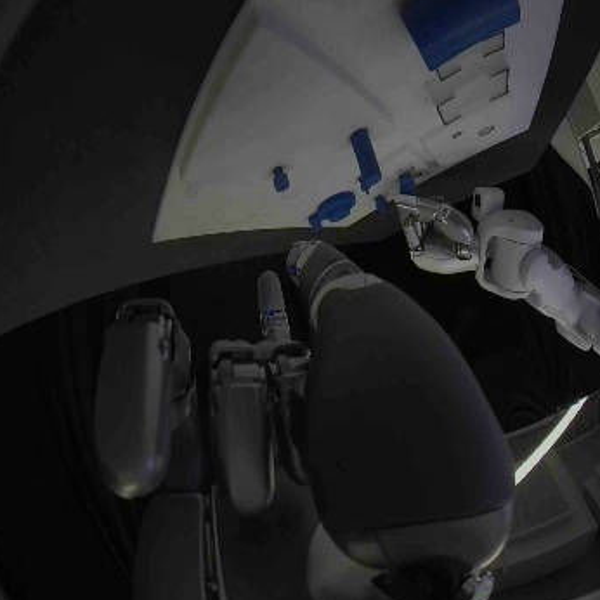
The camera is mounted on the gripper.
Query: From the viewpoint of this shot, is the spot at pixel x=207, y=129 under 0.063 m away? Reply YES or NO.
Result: NO
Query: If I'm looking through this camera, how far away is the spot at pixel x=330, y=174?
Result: approx. 0.246 m
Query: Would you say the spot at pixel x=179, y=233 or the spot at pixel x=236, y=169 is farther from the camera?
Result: the spot at pixel x=179, y=233
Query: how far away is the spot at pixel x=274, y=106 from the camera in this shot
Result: approx. 0.128 m
